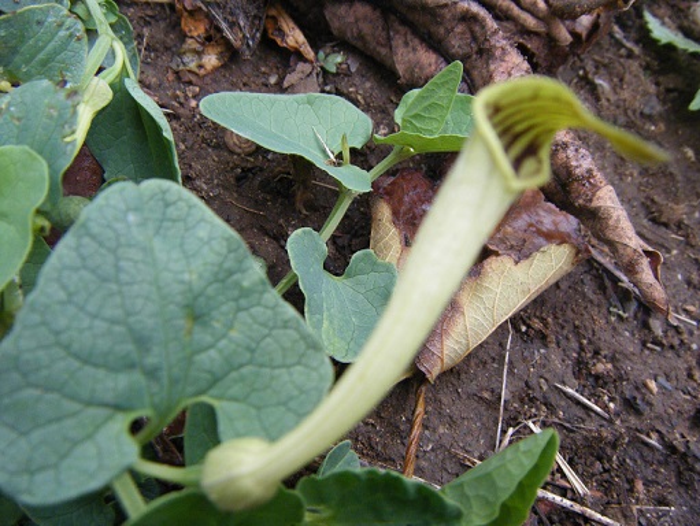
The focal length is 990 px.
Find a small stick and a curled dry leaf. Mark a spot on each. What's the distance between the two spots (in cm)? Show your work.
Small stick: at (504, 385), depth ≈ 14.0 cm
Curled dry leaf: at (493, 277), depth ≈ 14.1 cm
Difference across the image ≈ 1.5 cm
Depth difference = 14.1 − 14.0 = 0.1 cm
Total distance = √(difference across the image² + depth difference²) = √(1.5² + 0.1²) = 1.5 cm
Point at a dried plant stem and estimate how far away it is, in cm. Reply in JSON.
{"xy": [584, 402], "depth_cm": 14.0}
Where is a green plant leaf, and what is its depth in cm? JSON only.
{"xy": [296, 126], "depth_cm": 13.6}
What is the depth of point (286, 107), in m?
0.136
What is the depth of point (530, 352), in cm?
14.3
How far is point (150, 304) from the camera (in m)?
0.096
